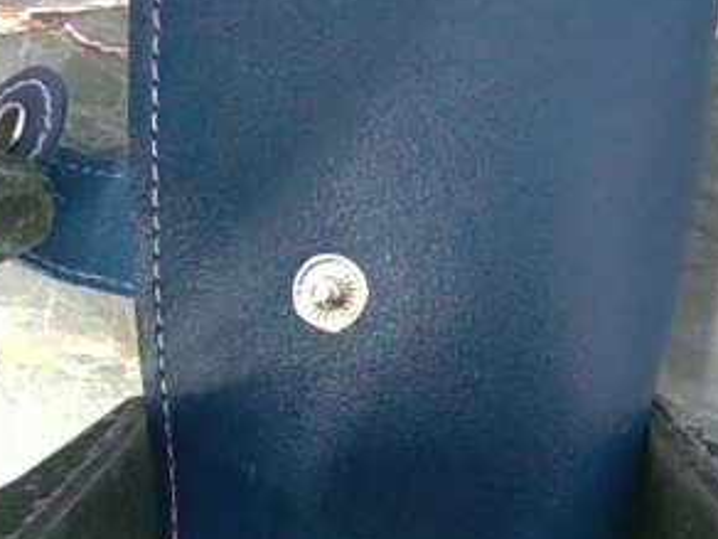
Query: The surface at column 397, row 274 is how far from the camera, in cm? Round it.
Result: 12 cm.
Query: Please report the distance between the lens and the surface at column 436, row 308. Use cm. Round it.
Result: 12 cm.
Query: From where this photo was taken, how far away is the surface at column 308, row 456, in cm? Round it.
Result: 13 cm.
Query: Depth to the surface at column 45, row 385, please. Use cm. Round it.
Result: 18 cm.
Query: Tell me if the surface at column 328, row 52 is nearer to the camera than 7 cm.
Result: No.
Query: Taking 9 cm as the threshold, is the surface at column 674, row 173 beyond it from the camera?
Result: Yes.
